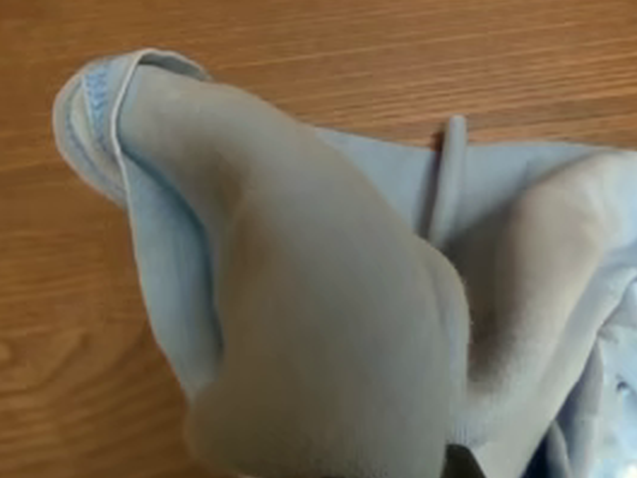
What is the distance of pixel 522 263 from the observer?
0.366m

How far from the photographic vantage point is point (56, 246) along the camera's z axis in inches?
16.72

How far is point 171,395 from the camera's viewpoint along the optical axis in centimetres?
41.4

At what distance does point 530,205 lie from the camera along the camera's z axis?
1.251 feet

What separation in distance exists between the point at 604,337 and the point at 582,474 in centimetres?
6.5

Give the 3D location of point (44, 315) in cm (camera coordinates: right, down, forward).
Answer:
(-13.8, 3.9, 42.0)

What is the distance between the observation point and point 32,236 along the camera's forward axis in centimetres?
42.5

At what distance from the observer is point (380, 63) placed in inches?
17.06

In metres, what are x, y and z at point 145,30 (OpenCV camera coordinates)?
(-0.094, -0.115, 0.438)

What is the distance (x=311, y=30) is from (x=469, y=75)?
9.3cm

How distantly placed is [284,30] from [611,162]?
0.632ft

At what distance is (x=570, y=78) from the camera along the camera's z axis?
430mm

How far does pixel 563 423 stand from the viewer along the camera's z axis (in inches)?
14.14

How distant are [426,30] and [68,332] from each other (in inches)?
9.89

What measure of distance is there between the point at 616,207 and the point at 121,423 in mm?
273

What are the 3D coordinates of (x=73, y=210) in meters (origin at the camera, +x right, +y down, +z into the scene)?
(-0.127, -0.016, 0.427)

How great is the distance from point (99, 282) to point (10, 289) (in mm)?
44

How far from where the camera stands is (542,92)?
429mm
